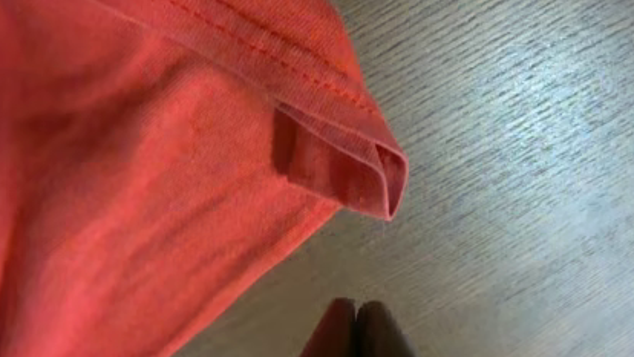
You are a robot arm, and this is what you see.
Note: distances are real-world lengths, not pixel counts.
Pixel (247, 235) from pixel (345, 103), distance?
5.4 cm

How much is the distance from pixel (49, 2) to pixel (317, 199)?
9.1 cm

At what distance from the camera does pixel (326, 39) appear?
13.8 cm

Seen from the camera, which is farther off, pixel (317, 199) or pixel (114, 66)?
pixel (317, 199)

